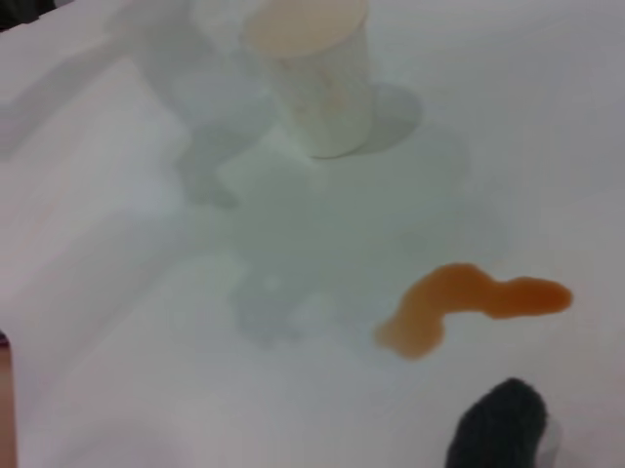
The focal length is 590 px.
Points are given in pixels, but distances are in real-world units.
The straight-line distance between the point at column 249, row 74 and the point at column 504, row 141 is 20.9 cm.
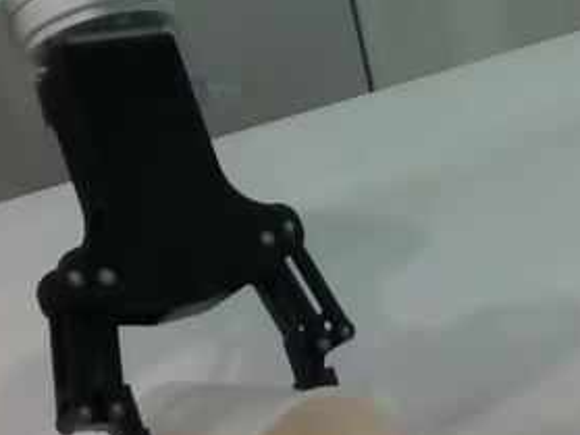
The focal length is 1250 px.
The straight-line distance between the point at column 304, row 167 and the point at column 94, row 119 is 35.2 cm.
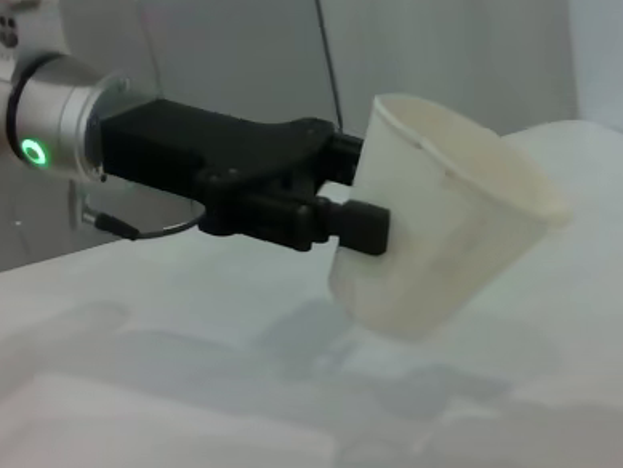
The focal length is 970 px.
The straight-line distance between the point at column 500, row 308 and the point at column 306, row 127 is 19.4 cm.
